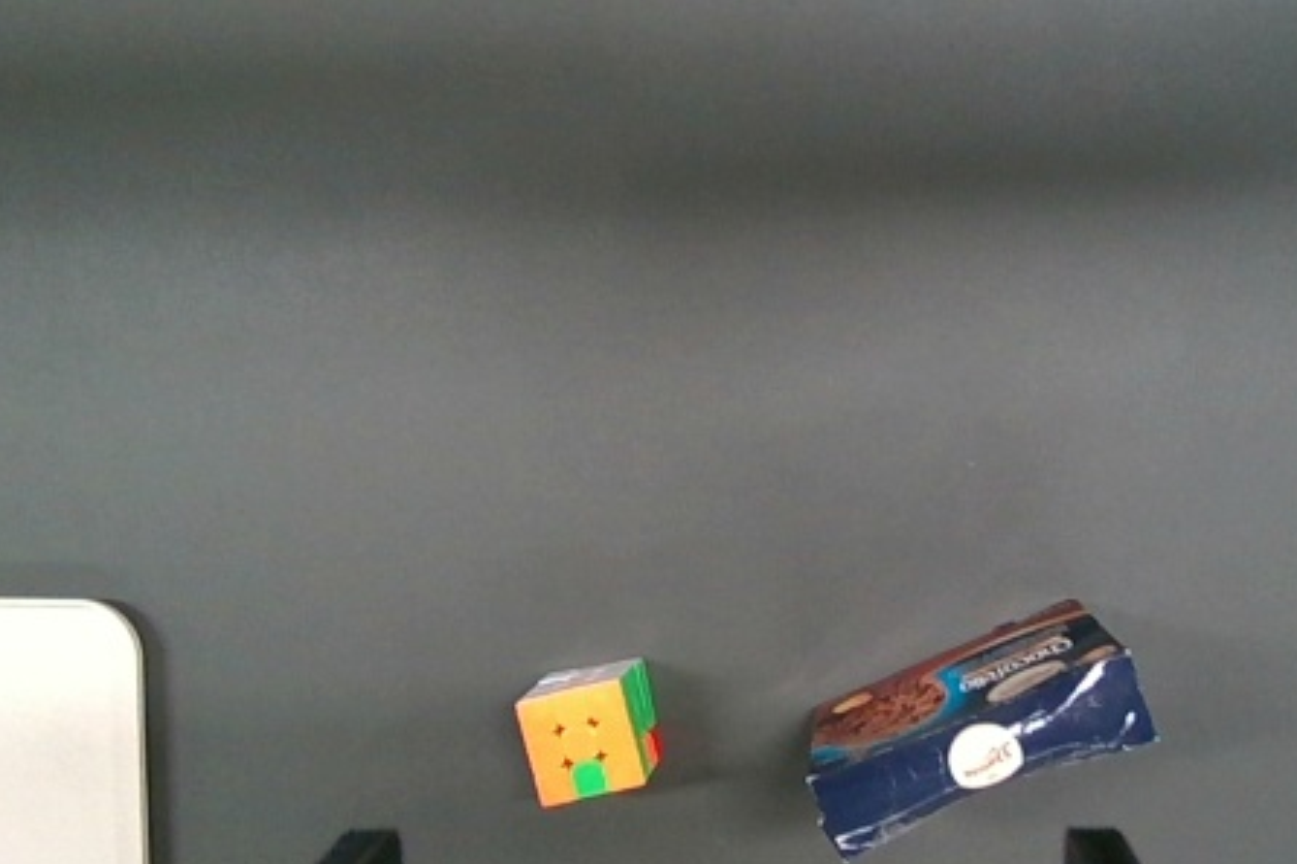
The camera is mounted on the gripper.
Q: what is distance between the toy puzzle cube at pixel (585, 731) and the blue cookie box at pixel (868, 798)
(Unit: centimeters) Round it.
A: 14 cm.
